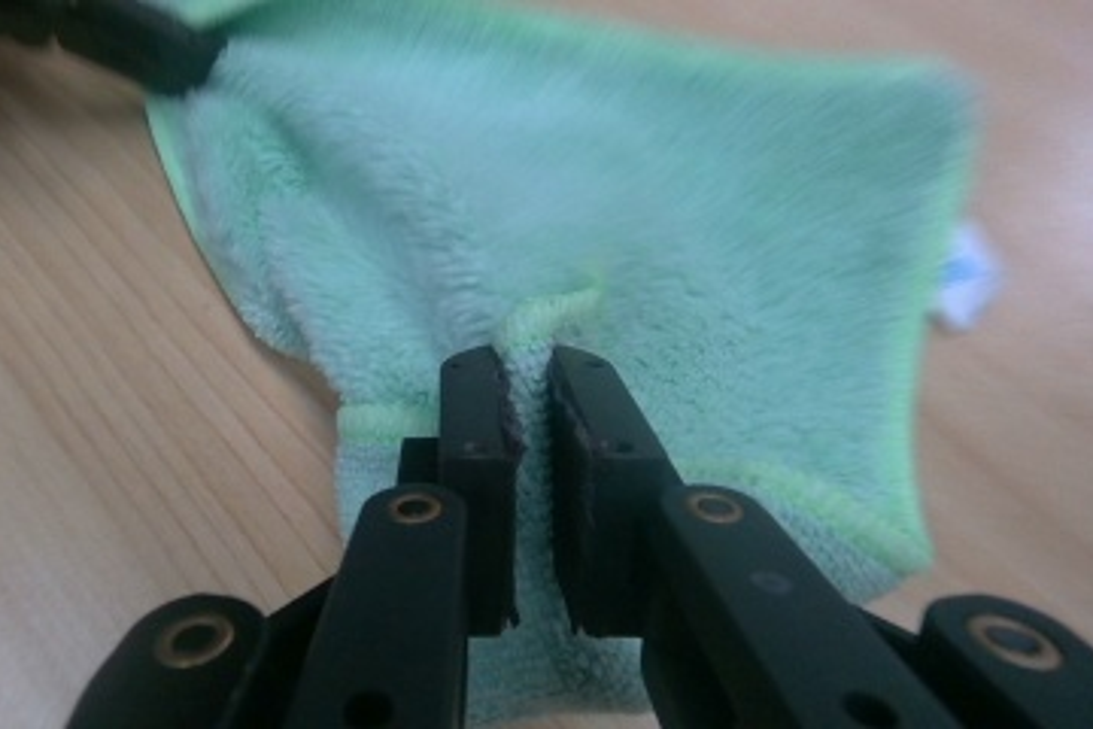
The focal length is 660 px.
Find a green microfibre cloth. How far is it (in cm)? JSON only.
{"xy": [472, 174], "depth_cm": 18.7}
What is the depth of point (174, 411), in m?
0.167
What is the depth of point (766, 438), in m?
0.145
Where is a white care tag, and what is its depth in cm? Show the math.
Location: (973, 268)
Edge pixels: (942, 269), (996, 288)
Size in the image = sqrt((996 - 942)^2 + (288 - 269)^2) = 57 px
Real size: about 1.4 cm
Distance = focal length * real size / size in the image = 660 * 1.4 / 57 = 16.2 cm
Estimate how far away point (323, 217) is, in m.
0.180
